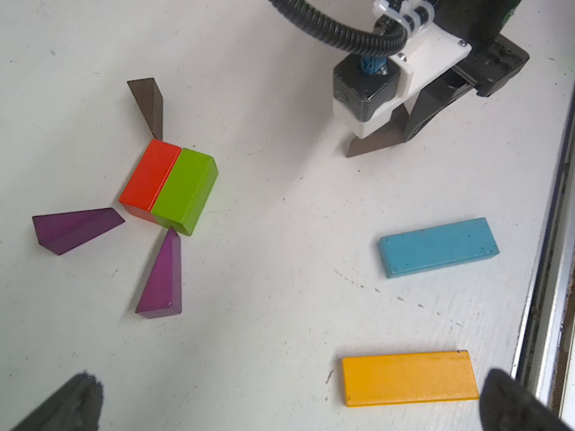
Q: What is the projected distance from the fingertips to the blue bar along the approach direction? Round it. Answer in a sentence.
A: Only counting the approach direction, the blue bar is forward of the fingertip plane by 19 cm.
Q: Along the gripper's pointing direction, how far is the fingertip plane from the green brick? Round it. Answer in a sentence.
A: Along where the gripper points, the separation between its tips and the green brick is 21 cm.
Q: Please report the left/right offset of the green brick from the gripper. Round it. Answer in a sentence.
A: The left-right offset of the green brick with respect to the end effector is 9 cm to the left.
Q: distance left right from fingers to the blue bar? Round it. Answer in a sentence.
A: The left/right displacement of the blue bar relative to the tool tip is 13 cm to the right.
